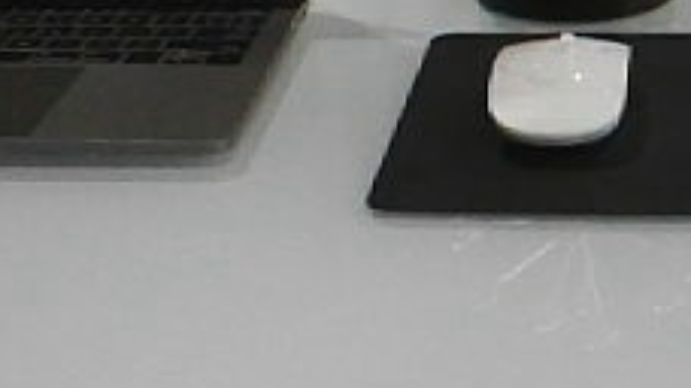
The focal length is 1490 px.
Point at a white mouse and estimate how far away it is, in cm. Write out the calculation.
Pixel: (553, 86)
Edges: (489, 89), (625, 89)
Apparent size = 625 − 489 = 136 px
True size ≈ 5.7 cm
Depth = focal length × true size ÷ apparent size = 1490 × 5.7 ÷ 136 = 62.4 cm
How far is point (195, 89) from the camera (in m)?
0.67
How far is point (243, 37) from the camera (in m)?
0.72
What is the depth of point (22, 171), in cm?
61.5
